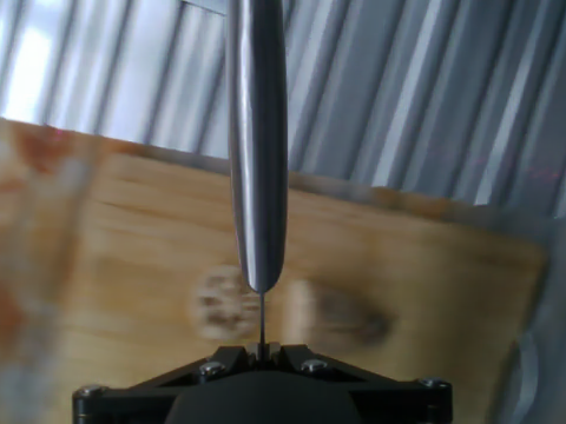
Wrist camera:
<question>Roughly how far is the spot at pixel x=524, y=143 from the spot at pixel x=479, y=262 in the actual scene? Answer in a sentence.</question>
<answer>I get 9.9 centimeters.</answer>
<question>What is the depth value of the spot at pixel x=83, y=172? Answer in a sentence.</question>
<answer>It's roughly 41.2 centimeters from the lens.</answer>
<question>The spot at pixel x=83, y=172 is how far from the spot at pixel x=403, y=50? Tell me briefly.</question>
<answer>Just about 26.4 centimeters.</answer>
